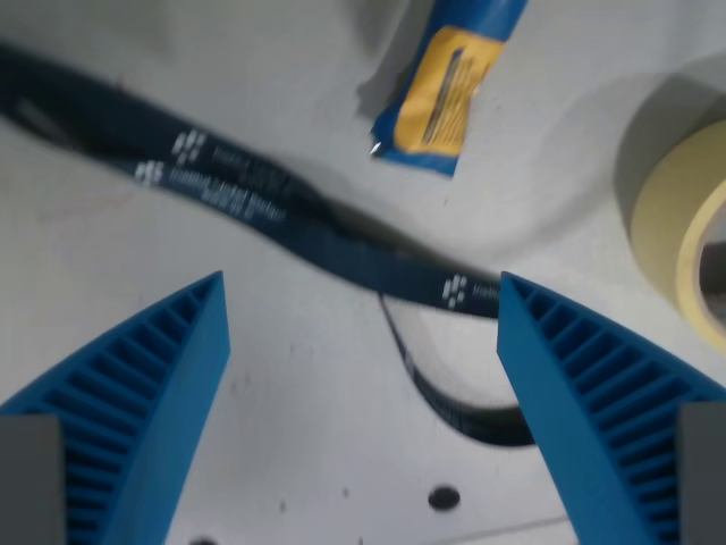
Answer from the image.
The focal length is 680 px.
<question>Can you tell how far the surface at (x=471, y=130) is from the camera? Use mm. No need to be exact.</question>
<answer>approximately 304 millimetres</answer>
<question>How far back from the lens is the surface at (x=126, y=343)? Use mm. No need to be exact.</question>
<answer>approximately 116 millimetres</answer>
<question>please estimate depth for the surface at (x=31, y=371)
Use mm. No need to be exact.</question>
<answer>approximately 346 millimetres</answer>
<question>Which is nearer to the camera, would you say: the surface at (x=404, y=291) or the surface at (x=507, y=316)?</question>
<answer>the surface at (x=507, y=316)</answer>
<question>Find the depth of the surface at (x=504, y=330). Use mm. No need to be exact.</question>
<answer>approximately 149 millimetres</answer>
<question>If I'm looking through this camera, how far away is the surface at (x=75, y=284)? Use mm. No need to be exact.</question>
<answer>approximately 328 millimetres</answer>
